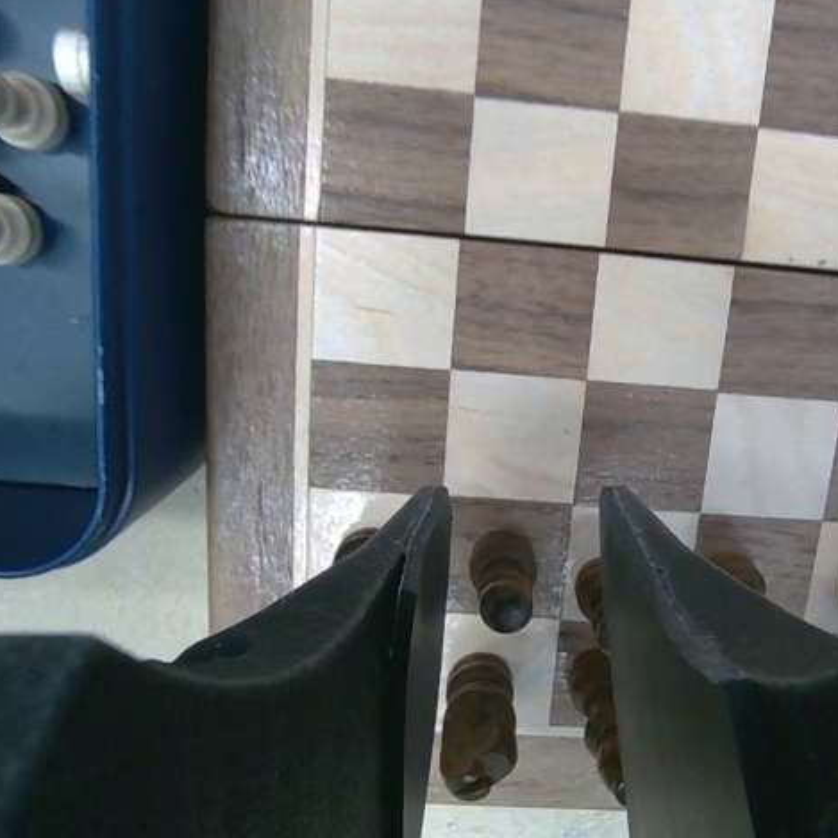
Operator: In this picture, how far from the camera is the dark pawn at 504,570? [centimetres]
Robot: 18 centimetres
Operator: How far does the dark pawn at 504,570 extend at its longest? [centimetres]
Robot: 2 centimetres
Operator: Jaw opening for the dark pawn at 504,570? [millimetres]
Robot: 14 millimetres
